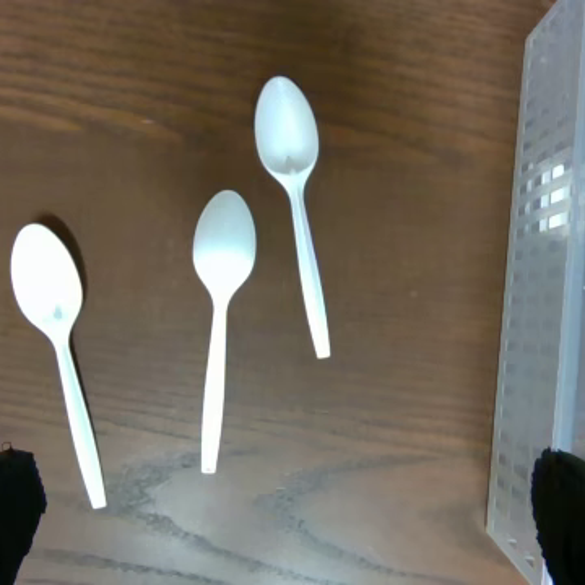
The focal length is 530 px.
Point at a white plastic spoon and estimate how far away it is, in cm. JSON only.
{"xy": [46, 283], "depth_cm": 30.6}
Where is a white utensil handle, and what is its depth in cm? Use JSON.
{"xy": [83, 433], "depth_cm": 30.9}
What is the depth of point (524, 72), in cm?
33.7
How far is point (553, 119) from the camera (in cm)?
28.4
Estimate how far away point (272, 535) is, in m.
0.32
